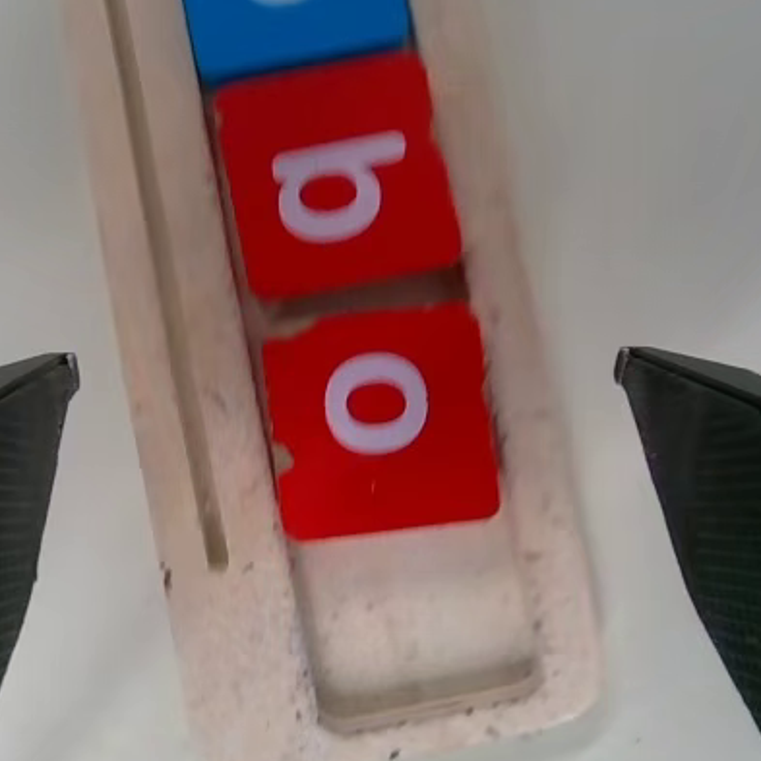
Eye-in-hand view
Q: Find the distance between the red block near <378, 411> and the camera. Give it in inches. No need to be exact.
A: Looking through the camera, the red block near <378, 411> is about 4 inches away.
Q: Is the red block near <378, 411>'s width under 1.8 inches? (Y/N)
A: Y
